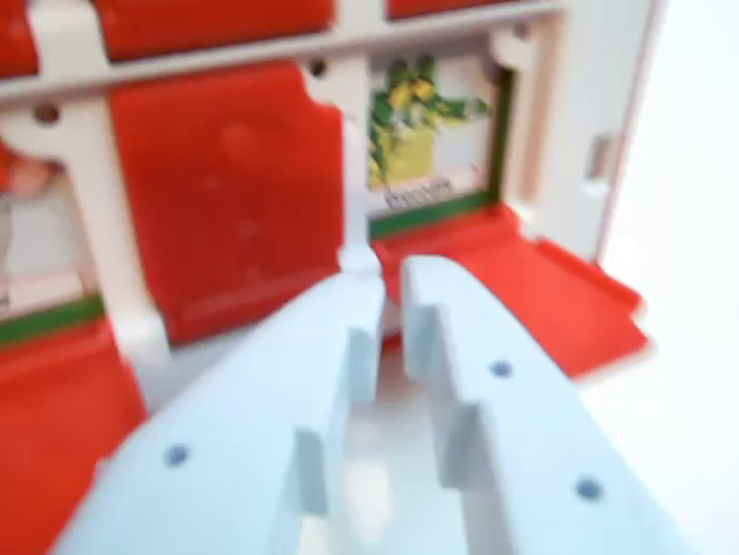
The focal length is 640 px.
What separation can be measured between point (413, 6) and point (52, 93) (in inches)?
1.63

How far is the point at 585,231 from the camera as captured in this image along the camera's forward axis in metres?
0.111

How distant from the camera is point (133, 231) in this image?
0.249 feet

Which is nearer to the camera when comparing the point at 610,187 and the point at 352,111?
the point at 352,111

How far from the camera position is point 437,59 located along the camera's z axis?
0.293 feet

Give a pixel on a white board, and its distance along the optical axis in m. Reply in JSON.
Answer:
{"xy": [620, 15], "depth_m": 0.089}

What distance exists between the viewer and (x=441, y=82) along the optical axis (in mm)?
92

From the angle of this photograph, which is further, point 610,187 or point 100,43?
point 610,187

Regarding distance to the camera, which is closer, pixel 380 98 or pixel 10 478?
pixel 10 478

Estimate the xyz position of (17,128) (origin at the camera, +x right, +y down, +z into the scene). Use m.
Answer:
(-0.036, -0.015, 0.063)

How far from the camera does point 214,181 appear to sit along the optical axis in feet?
0.247

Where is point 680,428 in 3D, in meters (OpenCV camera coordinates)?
(0.059, 0.029, 0.129)

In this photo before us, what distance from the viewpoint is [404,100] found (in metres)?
0.091

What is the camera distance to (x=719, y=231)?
0.145 m

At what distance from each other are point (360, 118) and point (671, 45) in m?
0.110

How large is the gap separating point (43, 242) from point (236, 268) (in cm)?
2.4

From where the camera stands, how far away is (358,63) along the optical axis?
78 mm

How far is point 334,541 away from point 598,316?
54 mm
